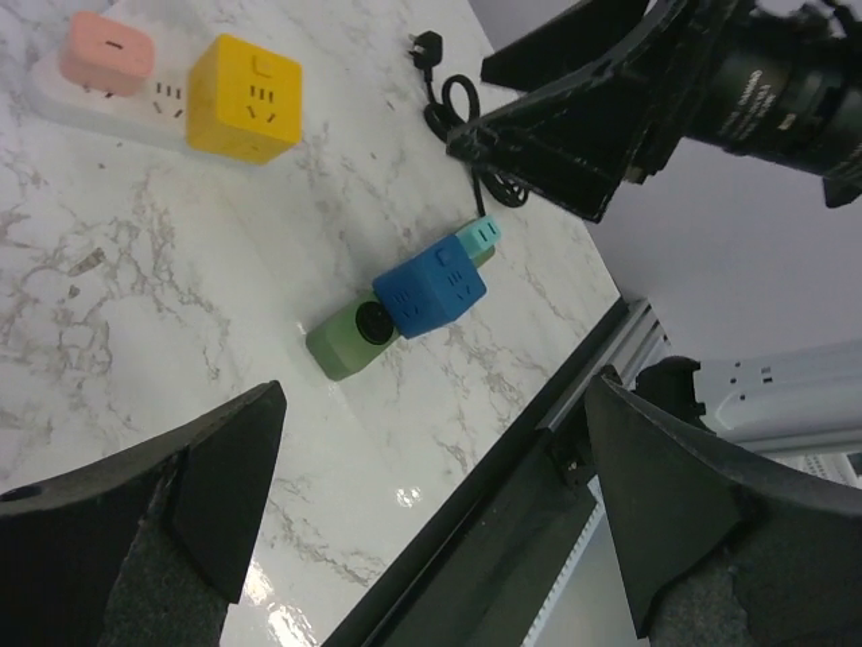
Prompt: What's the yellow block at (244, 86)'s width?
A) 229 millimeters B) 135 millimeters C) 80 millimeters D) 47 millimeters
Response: C) 80 millimeters

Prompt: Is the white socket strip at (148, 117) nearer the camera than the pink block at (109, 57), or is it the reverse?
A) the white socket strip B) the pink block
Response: B) the pink block

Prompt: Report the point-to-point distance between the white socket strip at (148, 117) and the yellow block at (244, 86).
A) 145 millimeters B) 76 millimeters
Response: B) 76 millimeters

